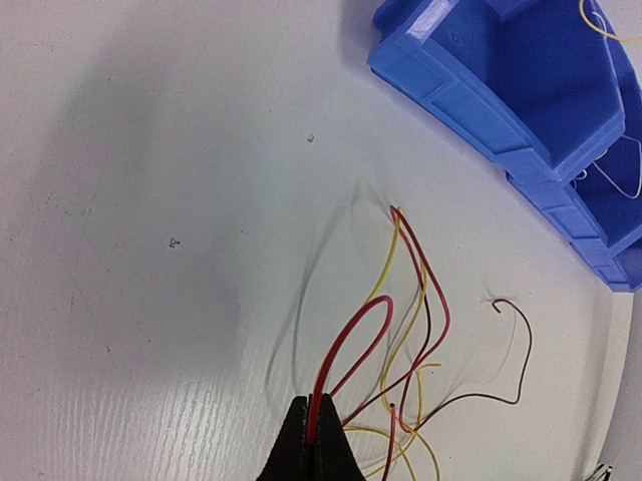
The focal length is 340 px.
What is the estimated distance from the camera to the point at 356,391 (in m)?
0.178

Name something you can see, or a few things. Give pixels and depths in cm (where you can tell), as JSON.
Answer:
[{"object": "red cable", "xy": [345, 328]}, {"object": "cables", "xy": [407, 330]}, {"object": "blue bin", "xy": [471, 101], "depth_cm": 16.9}]

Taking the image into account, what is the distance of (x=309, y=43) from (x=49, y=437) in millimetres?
252

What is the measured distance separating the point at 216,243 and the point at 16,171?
103 mm

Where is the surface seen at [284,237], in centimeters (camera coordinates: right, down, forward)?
(-1.3, 0.1, 16.7)

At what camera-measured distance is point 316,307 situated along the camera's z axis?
171mm

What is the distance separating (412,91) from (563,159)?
0.378 ft

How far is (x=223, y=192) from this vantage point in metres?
0.155

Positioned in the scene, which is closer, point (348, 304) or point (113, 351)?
point (113, 351)

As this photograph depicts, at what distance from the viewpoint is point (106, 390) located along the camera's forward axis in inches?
4.85

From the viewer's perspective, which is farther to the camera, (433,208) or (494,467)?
(494,467)

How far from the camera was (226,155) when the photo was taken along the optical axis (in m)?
0.157

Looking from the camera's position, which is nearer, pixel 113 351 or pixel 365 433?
pixel 113 351

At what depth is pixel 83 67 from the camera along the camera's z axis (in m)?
0.127

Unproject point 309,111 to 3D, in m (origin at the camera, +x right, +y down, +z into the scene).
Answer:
(-0.001, -0.067, 0.178)

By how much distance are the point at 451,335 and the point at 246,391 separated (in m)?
0.142

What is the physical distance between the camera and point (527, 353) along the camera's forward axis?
260 millimetres

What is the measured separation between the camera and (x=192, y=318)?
0.473ft
